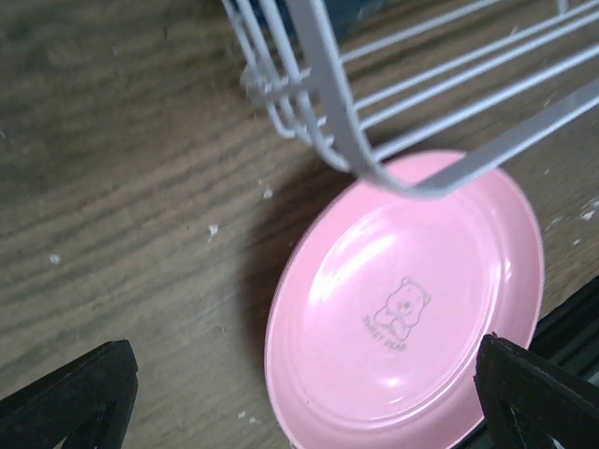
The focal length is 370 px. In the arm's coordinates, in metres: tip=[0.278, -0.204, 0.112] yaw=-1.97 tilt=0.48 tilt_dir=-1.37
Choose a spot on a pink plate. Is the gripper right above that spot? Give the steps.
Pink plate: at (412, 299)
Going straight down, the gripper lands at: (226, 264)
Offset right in the image ≈ 0.117 m
Offset up in the image ≈ -0.036 m
Image right, in the arm's axes = (cos(yaw), sin(yaw)) = (cos(-1.97), sin(-1.97)) = (-0.389, -0.921)
Image up, in the arm's axes = (-sin(yaw), cos(yaw)) = (0.921, -0.389)
Move = offset right · image right + offset up · image up = 0.117 · (-0.389, -0.921) + (-0.036) · (0.921, -0.389) = (-0.079, -0.094) m
Target = tip + move = (0.278, -0.204) + (-0.079, -0.094) = (0.199, -0.298) m
Distance to move = √((-0.079)² + (-0.094)²) = 0.123 m
Lined up (within 0.02 m)? 0.123 ≥ 0.02, so no
